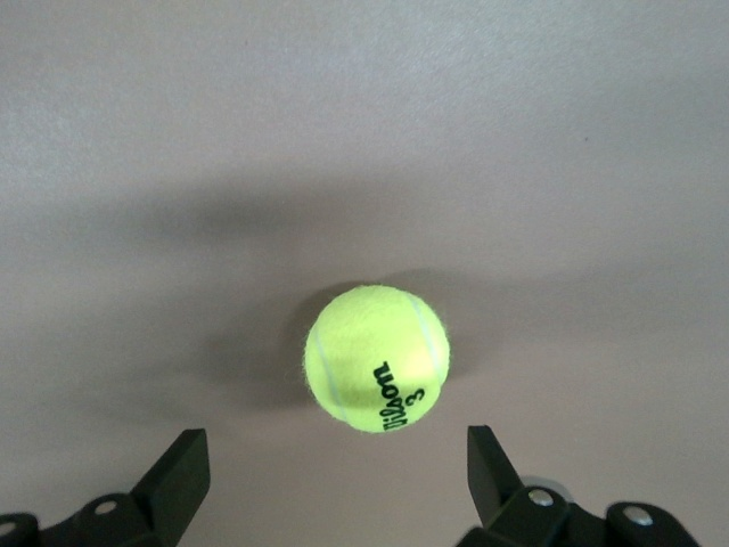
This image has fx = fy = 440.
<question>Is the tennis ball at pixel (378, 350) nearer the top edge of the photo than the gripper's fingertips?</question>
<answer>Yes.</answer>
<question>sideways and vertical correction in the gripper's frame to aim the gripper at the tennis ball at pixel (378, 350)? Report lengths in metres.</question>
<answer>Right by 0.016 m and up by 0.028 m.</answer>
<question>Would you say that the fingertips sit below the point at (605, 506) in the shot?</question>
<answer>No.</answer>
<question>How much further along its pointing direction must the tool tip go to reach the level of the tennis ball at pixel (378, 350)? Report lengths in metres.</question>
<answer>0.016 m.</answer>
